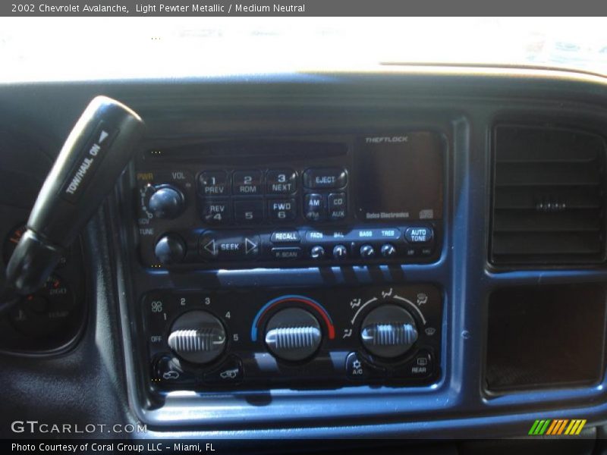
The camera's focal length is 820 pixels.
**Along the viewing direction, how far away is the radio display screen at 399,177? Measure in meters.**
Somewhere near 0.529 meters.

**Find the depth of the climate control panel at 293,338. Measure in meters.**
The climate control panel at 293,338 sits about 0.531 meters away.

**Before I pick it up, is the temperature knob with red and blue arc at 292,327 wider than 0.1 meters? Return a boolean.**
False

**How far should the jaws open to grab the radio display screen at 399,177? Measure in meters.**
I'd estimate 0.060 meters.

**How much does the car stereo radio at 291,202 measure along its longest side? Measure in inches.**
It comes to about 7.6 inches.

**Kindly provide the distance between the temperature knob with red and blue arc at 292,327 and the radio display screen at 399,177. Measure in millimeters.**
119 millimeters

